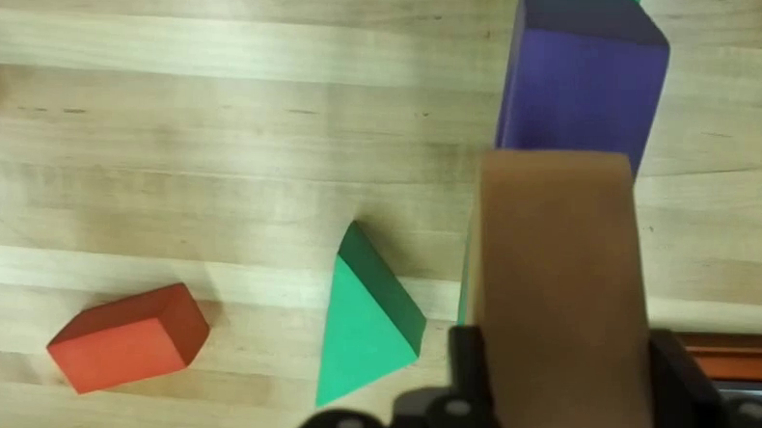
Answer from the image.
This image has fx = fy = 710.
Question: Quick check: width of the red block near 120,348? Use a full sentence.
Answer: To grasp the red block near 120,348, the gripper must open about 4.9cm.

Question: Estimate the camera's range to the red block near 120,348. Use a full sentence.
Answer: In camera coordinates, the red block near 120,348 has a depth of 38.9cm.

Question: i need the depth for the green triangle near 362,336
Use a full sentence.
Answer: Seen from the camera, the green triangle near 362,336 lies at a depth of 36.7cm.

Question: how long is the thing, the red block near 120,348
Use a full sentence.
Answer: The true length of the red block near 120,348, not its pixel size, is 8.4cm.

